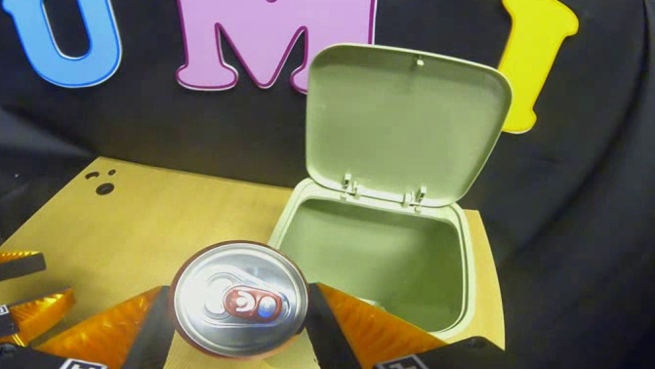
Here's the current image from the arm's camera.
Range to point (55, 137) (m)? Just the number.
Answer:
0.641
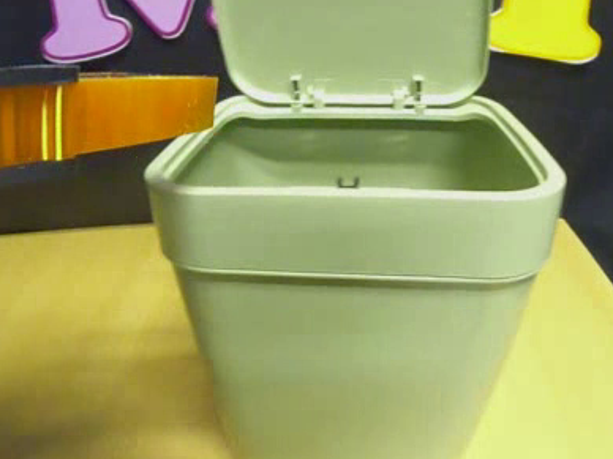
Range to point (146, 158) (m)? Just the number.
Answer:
0.669
